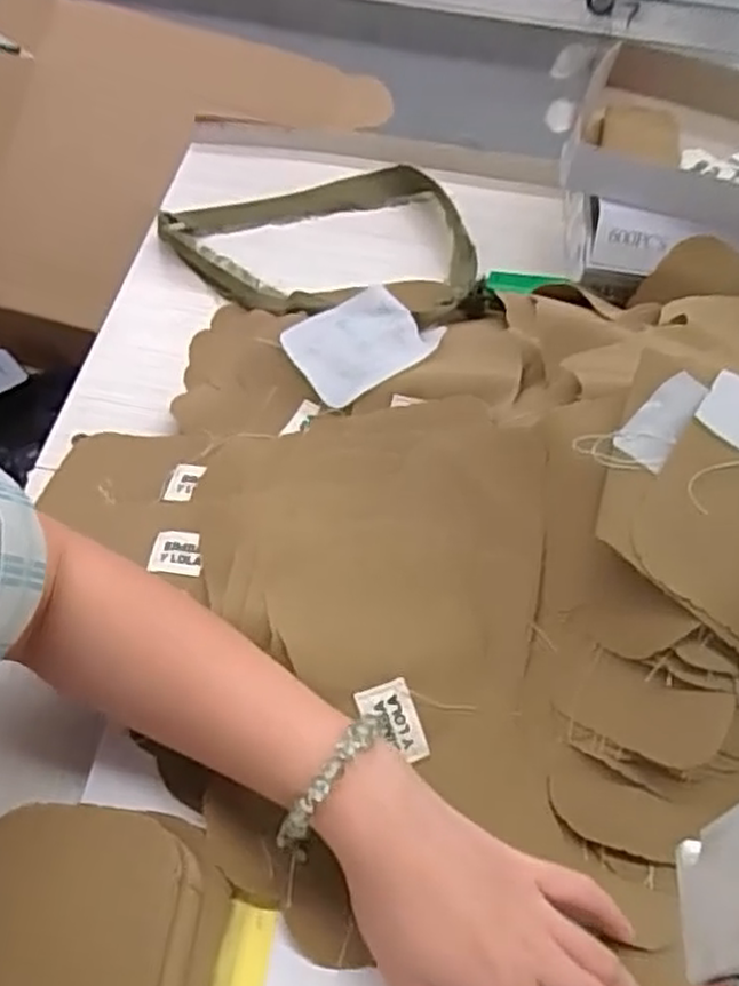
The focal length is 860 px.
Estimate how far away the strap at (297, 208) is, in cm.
66.7
